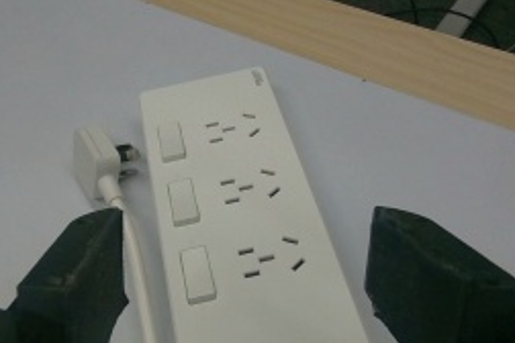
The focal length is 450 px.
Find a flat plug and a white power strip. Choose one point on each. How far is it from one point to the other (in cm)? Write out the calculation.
Flat plug: pixel (95, 160), depth ≈ 25.4 cm
White power strip: pixel (254, 264), depth ≈ 22.0 cm
Gap across the image ≈ 10.3 cm
Depth gap = 25.4 − 22.0 = 3.4 cm
Total distance = √(gap across the image² + depth gap²) = √(10.3² + 3.4²) = 10.8 cm
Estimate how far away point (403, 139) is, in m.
0.28
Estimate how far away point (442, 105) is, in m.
0.31
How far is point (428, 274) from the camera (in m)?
0.08
